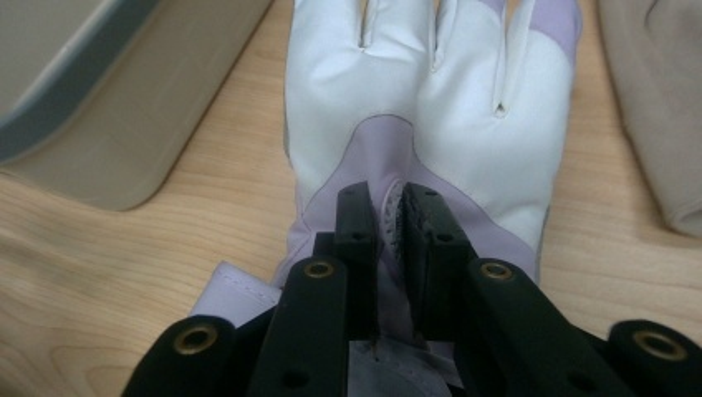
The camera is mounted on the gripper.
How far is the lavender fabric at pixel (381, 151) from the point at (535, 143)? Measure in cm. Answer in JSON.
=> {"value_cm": 5}
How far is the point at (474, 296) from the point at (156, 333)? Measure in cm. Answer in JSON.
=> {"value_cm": 18}
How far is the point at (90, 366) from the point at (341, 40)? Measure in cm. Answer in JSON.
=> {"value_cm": 20}
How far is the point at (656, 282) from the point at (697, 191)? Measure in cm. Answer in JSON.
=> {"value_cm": 4}
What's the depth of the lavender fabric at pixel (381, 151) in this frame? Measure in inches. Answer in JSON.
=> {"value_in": 4}
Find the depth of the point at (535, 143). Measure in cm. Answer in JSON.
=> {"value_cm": 12}
